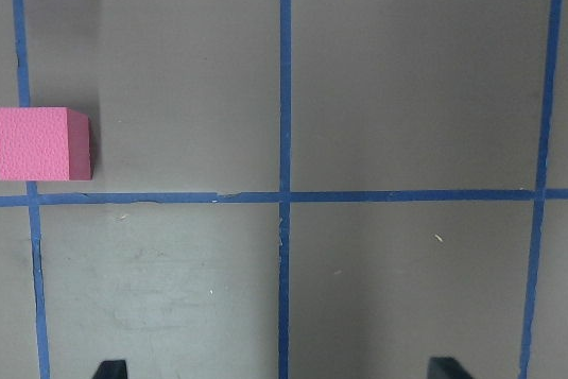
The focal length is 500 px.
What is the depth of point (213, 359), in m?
0.498
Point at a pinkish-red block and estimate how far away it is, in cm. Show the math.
Position in the image: (42, 142)
Opposite edges: (42, 107), (42, 179)
Apparent span = 179 - 107 = 72 px
Physical span ~ 5.8 cm
Distance from the camera = focal length * physical span / apparent span = 500 * 5.8 / 72 = 40.3 cm
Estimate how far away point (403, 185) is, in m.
0.467
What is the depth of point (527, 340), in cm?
49.0
